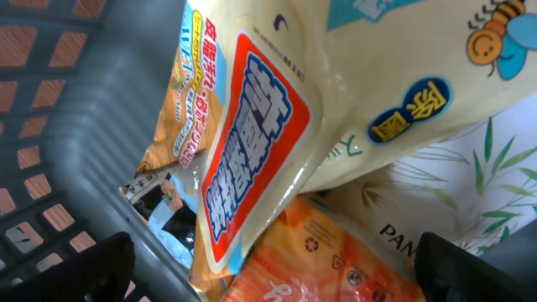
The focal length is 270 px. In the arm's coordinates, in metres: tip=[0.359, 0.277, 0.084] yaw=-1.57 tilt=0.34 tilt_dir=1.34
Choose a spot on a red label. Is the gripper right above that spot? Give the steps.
Red label: at (261, 159)
Spot straight below the gripper: (268, 244)
Error right in the picture ≈ -0.003 m
Error up in the picture ≈ 0.031 m
Picture right, in the arm's axes = (cos(yaw), sin(yaw)) = (cos(-1.57), sin(-1.57)) = (0.001, -1.000)
Picture up, in the arm's axes = (-sin(yaw), cos(yaw)) = (1.000, 0.001)
Move = error right × picture right + error up × picture up = -0.003 × (0.001, -1.000) + 0.031 × (1.000, 0.001) = (0.031, 0.003) m
Goal = tip + move = (0.359, 0.277) + (0.031, 0.003) = (0.390, 0.280) m
Distance to move = √(0.031² + 0.003²) = 0.031 m
Lined up (within 0.02 m)? 0.031 ≥ 0.02, so no
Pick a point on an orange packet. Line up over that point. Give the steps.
Orange packet: at (326, 260)
Spot straight below the gripper: (268, 244)
Error right in the picture ≈ 0.021 m
Error up in the picture ≈ -0.003 m
Picture right, in the arm's axes = (cos(yaw), sin(yaw)) = (cos(-1.57), sin(-1.57)) = (0.001, -1.000)
Picture up, in the arm's axes = (-sin(yaw), cos(yaw)) = (1.000, 0.001)
Move = error right × picture right + error up × picture up = 0.021 × (0.001, -1.000) + (-0.003) × (1.000, 0.001) = (-0.003, -0.021) m
Goal = tip + move = (0.359, 0.277) + (-0.003, -0.021) = (0.356, 0.256) m
Distance to move = √((-0.003)² + (-0.021)²) = 0.021 m
Lined up before the move (within 0.02 m)? 0.021 ≥ 0.02, so no
